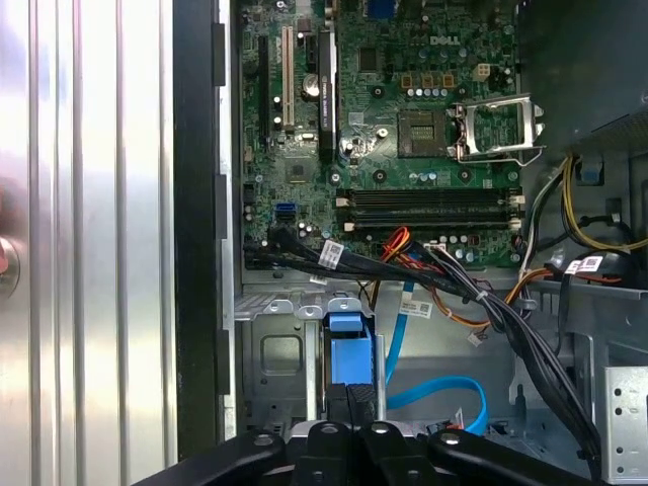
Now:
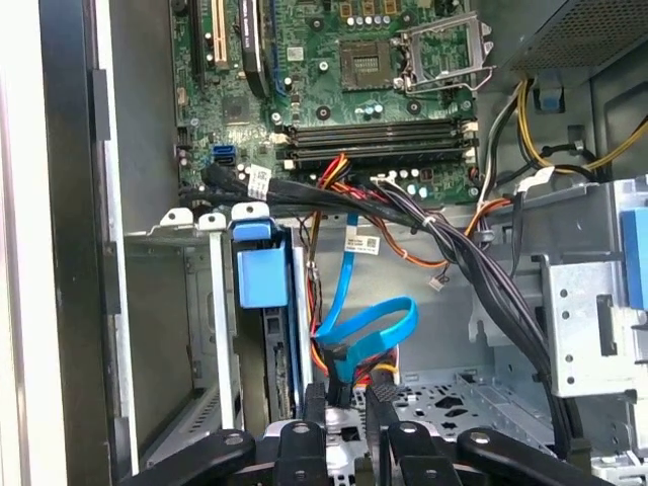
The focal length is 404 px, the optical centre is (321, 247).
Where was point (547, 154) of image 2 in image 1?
[585, 224]
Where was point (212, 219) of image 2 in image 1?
[309, 310]
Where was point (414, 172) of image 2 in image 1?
[463, 238]
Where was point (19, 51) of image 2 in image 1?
[96, 100]
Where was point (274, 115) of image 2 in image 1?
[334, 176]
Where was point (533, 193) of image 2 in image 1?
[580, 277]
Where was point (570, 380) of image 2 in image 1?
[620, 469]
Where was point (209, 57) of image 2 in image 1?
[276, 119]
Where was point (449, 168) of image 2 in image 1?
[494, 234]
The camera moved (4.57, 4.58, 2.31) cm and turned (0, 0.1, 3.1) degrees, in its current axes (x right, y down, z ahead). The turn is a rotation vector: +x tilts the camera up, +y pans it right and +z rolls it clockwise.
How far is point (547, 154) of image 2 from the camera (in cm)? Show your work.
Same point in image 1: (585, 224)
Lens distortion: small
Corrected for the turn = (585, 224) rotated by (0, -0.1, -3.1) degrees = (582, 210)
Parallax in y = 210 - 154 = 56 px
Pixels from centre = 210 - 247 = -37 px
Depth = (focal length * move down - pixels from centre * move ahead) / parallax = (404 * 4.58 - (-37) * 2.31) / 56 = (1850.32 - (-85.47)) / 56 = 1935.79 / 56 = 34.6 cm
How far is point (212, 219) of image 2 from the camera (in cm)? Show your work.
Same point in image 1: (309, 310)
Lens distortion: small
Corrected for the turn = (309, 310) rotated by (0, -0.1, -3.1) degrees = (312, 311)
Parallax in x = 312 - 212 = 100 px
Pixels from centre = 312 - 321 = -9 px
Depth = (focal length * move right - pixels from centre * move ahead) / parallax = (404 * 4.57 - (-9) * 2.31) / 100 = (1846.28 - (-20.79)) / 100 = 1867.07 / 100 = 18.7 cm
